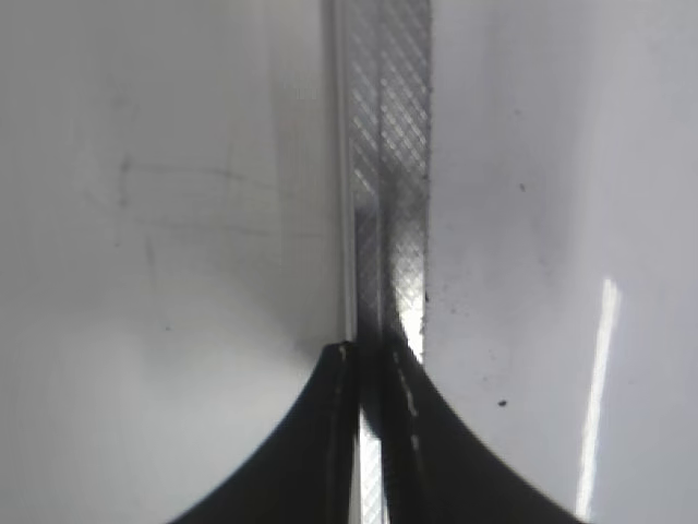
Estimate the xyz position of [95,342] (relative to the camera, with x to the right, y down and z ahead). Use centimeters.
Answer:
(-5.4, 2.1, 11.6)

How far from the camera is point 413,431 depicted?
83mm

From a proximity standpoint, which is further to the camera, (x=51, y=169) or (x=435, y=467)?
(x=51, y=169)

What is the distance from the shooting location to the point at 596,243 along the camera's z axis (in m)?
0.120

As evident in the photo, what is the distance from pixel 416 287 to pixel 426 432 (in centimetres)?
3.9

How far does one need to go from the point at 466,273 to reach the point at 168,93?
0.070 meters

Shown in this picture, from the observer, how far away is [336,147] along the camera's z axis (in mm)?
108

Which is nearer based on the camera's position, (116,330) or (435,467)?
(435,467)

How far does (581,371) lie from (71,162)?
0.121 m

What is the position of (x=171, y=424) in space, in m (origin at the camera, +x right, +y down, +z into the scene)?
(-0.041, 0.042, 0.125)

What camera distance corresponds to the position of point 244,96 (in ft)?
0.343

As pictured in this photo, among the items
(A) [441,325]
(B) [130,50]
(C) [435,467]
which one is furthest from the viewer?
(A) [441,325]

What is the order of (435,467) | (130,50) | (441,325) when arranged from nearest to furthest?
(435,467)
(130,50)
(441,325)

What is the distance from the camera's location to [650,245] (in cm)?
12.2

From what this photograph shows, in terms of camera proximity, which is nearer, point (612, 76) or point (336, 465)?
point (336, 465)

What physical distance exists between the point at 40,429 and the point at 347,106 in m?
0.097

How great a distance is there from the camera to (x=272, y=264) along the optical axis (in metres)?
0.116

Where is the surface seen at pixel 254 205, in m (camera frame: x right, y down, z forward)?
(-0.020, -0.008, 0.111)

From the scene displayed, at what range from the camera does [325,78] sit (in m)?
0.103

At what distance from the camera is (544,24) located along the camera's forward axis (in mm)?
103

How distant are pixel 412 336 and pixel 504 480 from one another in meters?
0.050

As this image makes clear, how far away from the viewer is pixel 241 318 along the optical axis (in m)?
0.119

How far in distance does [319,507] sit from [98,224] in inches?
2.88
